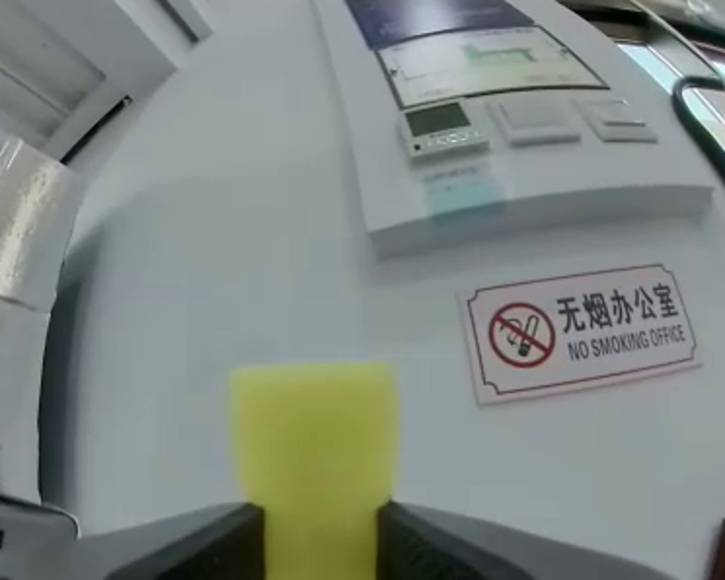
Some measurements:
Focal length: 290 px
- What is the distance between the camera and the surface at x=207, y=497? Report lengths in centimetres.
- 25.4 cm.
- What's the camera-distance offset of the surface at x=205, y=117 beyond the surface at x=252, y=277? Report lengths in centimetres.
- 25.0 cm.
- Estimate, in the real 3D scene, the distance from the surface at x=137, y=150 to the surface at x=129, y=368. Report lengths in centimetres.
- 68.4 cm.
